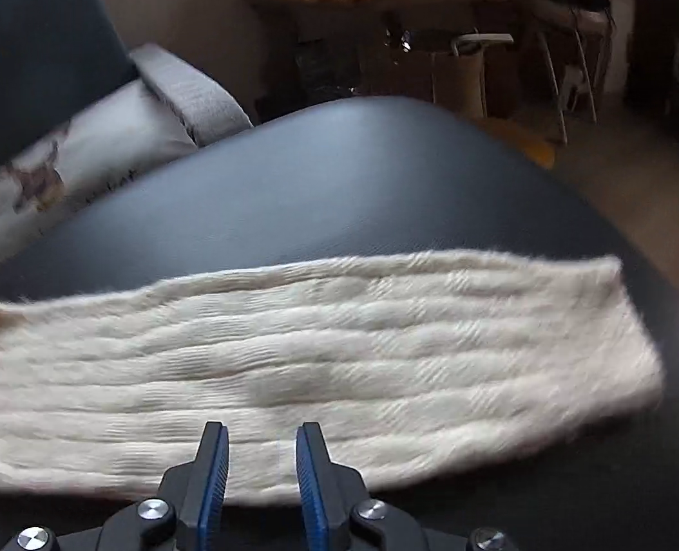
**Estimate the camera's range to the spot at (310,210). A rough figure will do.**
Approximately 241 mm

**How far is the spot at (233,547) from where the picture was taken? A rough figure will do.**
Approximately 121 mm

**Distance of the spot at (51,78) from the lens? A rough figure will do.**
Approximately 565 mm

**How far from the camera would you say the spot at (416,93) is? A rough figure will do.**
Approximately 826 mm

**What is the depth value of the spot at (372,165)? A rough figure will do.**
Approximately 266 mm

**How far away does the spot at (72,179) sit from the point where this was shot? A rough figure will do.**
Approximately 504 mm

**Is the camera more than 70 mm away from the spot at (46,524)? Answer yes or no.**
Yes

